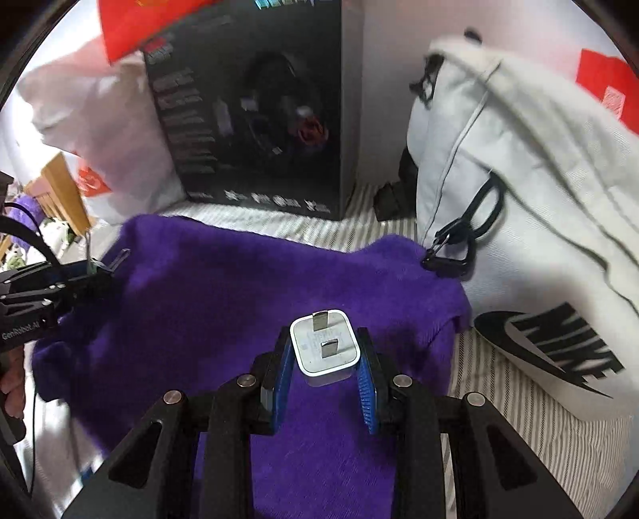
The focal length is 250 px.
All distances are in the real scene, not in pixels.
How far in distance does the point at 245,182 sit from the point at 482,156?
222 mm

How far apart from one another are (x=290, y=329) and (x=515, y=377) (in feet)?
0.61

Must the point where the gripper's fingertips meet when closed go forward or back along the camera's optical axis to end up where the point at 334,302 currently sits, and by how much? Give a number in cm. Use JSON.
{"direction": "forward", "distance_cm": 5.3}

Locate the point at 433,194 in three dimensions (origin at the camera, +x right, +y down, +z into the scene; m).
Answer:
(0.068, -0.049, 0.137)

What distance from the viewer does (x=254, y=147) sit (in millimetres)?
203

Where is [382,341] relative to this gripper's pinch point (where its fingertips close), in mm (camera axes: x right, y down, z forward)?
(39, 12, 36)

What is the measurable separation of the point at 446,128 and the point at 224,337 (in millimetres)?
201

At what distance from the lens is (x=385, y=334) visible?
167mm

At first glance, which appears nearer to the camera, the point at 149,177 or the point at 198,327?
the point at 198,327

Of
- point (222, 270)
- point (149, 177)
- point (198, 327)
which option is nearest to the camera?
point (198, 327)

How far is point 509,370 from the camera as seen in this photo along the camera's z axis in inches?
5.76

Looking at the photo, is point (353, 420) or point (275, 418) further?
point (353, 420)

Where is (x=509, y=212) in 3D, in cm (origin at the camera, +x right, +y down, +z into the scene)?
(9.6, -3.1, 9.8)

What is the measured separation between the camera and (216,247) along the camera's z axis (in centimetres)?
20.0

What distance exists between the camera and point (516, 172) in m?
0.09

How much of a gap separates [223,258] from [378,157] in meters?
0.21

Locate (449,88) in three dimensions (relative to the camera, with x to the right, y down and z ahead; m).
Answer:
(0.067, -0.099, 0.091)

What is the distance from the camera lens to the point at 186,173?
0.807 feet

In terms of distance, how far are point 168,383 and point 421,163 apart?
242mm

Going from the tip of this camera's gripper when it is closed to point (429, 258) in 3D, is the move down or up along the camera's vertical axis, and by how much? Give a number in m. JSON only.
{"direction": "up", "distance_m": 0.045}

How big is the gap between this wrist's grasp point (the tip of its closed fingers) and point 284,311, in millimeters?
64

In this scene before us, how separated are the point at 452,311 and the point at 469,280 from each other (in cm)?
2.3

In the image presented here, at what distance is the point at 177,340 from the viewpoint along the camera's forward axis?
0.17 m

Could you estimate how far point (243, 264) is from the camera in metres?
0.20

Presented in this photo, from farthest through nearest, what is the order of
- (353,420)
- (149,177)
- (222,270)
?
(149,177), (222,270), (353,420)

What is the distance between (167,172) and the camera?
0.820ft

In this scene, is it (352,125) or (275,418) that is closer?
(275,418)
